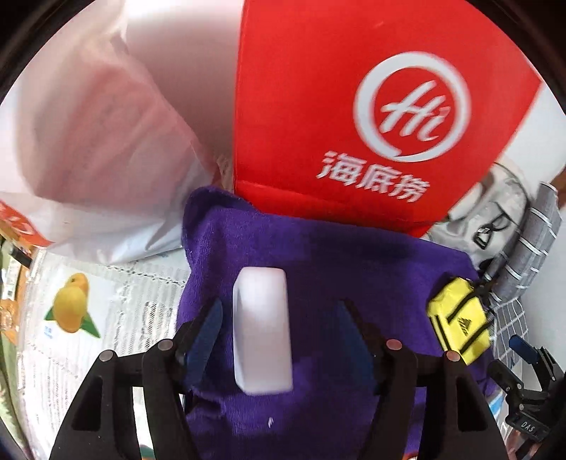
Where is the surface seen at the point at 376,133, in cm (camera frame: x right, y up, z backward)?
(6.4, 7.4, -11.9)

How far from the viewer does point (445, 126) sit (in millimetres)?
99

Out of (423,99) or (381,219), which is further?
(381,219)

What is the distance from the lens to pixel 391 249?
0.21 m

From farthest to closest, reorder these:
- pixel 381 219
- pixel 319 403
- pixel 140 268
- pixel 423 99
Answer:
1. pixel 381 219
2. pixel 140 268
3. pixel 319 403
4. pixel 423 99

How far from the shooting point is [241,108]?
0.381 ft

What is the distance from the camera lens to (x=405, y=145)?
0.399 ft

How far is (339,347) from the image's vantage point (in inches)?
6.73

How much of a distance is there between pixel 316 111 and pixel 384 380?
14.1 cm

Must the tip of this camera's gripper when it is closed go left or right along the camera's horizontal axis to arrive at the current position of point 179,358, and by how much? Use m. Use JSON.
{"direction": "left", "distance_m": 0.037}

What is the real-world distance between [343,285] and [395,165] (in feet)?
0.39

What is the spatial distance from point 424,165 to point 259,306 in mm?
159

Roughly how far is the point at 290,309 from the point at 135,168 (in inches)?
6.25

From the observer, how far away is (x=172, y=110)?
0.12m

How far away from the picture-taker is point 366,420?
0.14 meters

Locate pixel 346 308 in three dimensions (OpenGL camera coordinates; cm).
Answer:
(3.3, -3.1, -10.2)

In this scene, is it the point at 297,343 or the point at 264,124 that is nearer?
the point at 264,124

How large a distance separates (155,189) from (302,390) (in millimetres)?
190

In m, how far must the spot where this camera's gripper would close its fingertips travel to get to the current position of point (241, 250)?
0.07

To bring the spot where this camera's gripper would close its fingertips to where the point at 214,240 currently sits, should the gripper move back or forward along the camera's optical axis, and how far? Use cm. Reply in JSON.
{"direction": "forward", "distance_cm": 3.7}

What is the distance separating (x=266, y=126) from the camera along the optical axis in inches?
5.00

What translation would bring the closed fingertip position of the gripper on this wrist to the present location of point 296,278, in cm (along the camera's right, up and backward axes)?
(1.6, 0.5, -6.3)

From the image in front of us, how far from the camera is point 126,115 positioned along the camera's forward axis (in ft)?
0.27

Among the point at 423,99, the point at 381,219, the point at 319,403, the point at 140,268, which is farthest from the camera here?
the point at 381,219

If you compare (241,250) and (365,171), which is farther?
(241,250)

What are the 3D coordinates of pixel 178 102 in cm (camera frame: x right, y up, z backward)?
(-10.8, 15.3, -17.7)

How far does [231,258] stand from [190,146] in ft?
0.32
